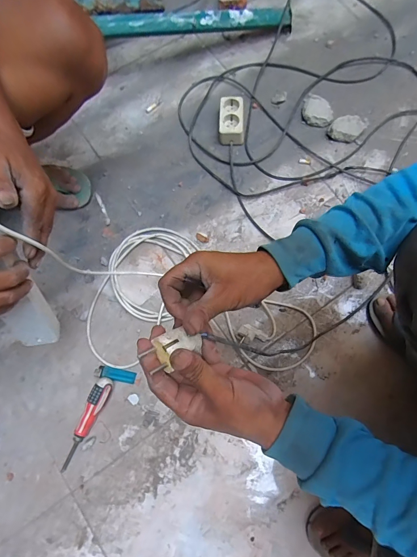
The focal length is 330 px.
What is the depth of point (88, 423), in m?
0.600
